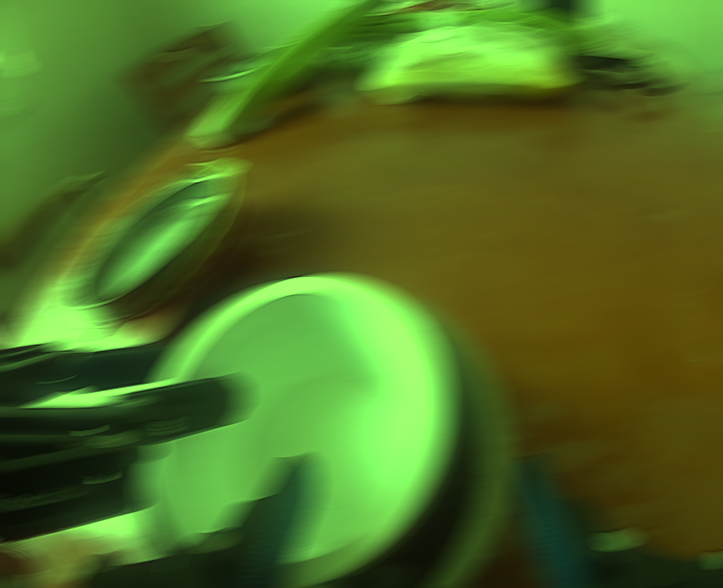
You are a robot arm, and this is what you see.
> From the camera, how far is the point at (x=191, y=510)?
11.6 cm
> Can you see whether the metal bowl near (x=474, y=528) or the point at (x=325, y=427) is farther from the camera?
The point at (x=325, y=427)
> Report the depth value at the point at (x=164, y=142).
126.1 cm
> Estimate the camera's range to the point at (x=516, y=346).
18.2 cm
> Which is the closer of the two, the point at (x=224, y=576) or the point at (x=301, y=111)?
The point at (x=224, y=576)
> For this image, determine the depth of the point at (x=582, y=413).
15.0 cm
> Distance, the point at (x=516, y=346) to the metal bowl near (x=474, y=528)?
10.5 cm
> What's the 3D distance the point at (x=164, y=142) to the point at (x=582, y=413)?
152.0 cm
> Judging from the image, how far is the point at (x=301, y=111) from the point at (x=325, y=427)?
43.2 cm
